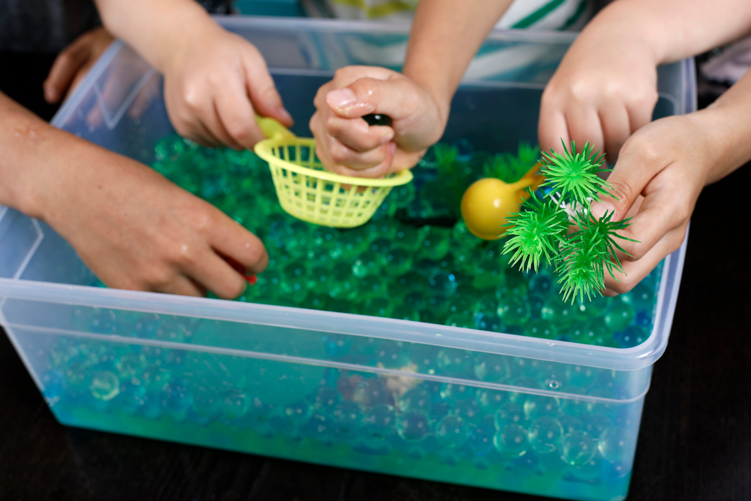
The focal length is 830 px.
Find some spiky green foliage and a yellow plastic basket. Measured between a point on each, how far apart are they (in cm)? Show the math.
Spiky green foliage: at (555, 222), depth ≈ 40.9 cm
Yellow plastic basket: at (318, 182), depth ≈ 51.5 cm
Gap in the image plane ≈ 12.7 cm
Depth gap = 51.5 − 40.9 = 10.6 cm
Straight-line distance = √(gap in the image plane² + depth gap²) = √(12.7² + 10.6²) = 16.5 cm
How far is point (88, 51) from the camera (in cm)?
76.8
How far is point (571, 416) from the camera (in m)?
0.48
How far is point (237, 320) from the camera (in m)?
0.47
